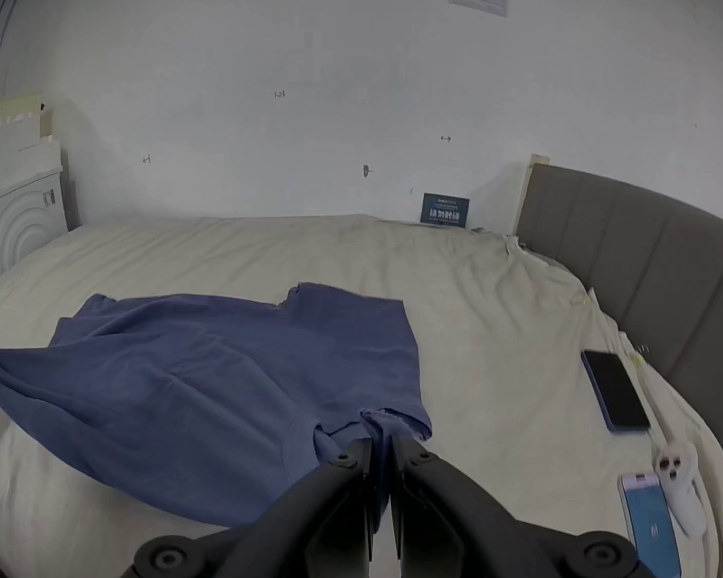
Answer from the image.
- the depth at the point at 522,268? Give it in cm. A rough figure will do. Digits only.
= 65
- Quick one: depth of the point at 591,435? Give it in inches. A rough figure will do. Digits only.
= 10
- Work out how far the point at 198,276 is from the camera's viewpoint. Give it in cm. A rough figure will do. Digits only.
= 56
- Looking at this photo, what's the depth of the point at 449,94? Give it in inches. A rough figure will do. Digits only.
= 34
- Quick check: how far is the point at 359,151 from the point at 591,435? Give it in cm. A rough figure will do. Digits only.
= 104
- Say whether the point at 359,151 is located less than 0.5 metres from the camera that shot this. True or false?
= false
